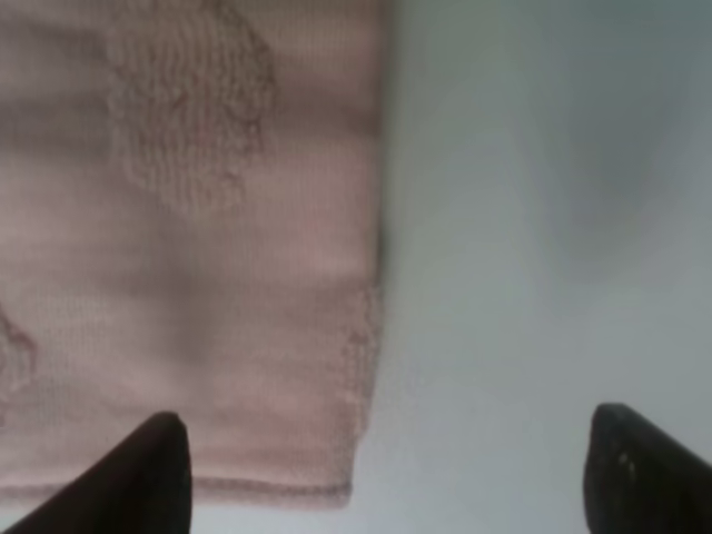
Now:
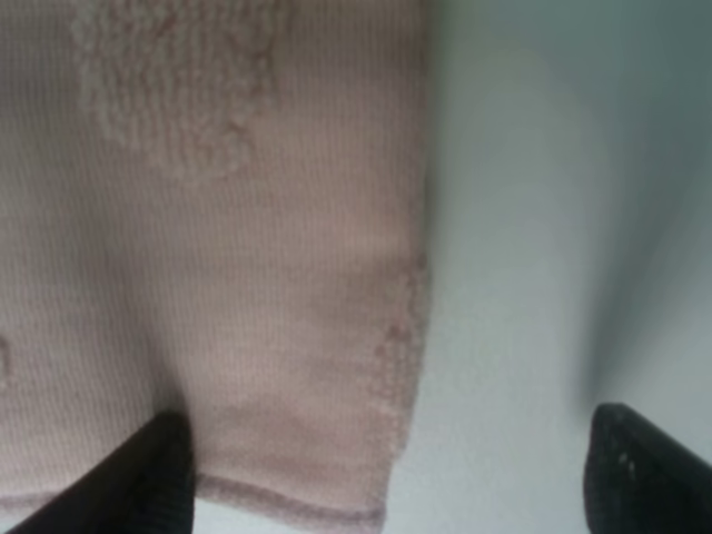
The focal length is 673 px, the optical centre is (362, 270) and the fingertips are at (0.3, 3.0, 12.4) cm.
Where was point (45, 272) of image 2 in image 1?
[72, 286]
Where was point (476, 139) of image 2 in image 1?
[419, 186]
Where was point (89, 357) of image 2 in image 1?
[100, 359]
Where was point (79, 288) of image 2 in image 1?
[98, 300]
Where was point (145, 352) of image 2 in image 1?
[148, 358]
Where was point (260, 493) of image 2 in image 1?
[247, 484]
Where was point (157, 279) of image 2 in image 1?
[162, 294]
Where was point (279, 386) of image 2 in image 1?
[259, 387]
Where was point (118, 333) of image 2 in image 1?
[126, 340]
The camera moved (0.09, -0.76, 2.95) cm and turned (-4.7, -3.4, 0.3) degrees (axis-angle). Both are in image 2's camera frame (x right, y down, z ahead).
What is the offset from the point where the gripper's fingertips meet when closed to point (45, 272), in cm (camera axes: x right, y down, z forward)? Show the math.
In image 1: (72, 286)
Lens distortion: small
Corrected for the turn = (72, 286) rotated by (4.7, 3.4, -0.3) degrees = (118, 232)
Disparity in x = 118 - 45 = 73 px
Pixels from centre = 118 - 362 = -244 px
Depth = (focal length * move right - pixels from centre * move ahead) / disparity = (673 * 0.09 - (-244) * 2.95) / 73 = (60.57 - (-719.8)) / 73 = 780.37 / 73 = 10.7 cm
Right of the camera = (x - centre x) * depth / focal length = (45 - 362) * 10.7 / 673 = -5.0 cm
Down from the camera = (y - centre y) * depth / focal length = (272 - 270) * 10.7 / 673 = 0.0 cm
From the fingertips = (right, down, depth) - fingertips = (-5.0, 0.0, 10.7) - (0.3, 3.0, 12.4) = (-5.3, -3.0, -1.7) cm
Between the fingers? no
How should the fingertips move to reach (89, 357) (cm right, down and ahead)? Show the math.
In image 1: (100, 359)
Lens distortion: small
Corrected for the turn = (100, 359) rotated by (4.7, 3.4, -0.3) degrees = (147, 303)
Disparity in x = 147 - 89 = 58 px
Pixels from centre = 147 - 362 = -215 px
Depth = (focal length * move right - pixels from centre * move ahead) / disparity = (673 * 0.09 - (-215) * 2.95) / 58 = (60.57 - (-634.25)) / 58 = 694.82 / 58 = 12.0 cm
Right of the camera = (x - centre x) * depth / focal length = (89 - 362) * 12.0 / 673 = -4.9 cm
Down from the camera = (y - centre y) * depth / focal length = (357 - 270) * 12.0 / 673 = 1.6 cm
From the fingertips = (right, down, depth) - fingertips = (-4.9, 1.6, 12.0) - (0.3, 3.0, 12.4) = (-5.2, -1.4, -0.4) cm
Between the fingers? no
